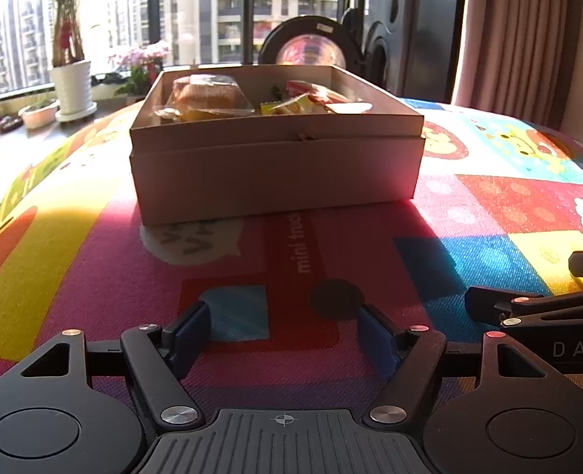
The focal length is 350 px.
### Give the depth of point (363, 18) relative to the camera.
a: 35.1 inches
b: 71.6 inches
b

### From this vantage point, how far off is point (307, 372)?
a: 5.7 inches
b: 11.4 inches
a

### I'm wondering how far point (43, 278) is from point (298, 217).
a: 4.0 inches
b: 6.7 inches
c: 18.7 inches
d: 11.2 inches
b

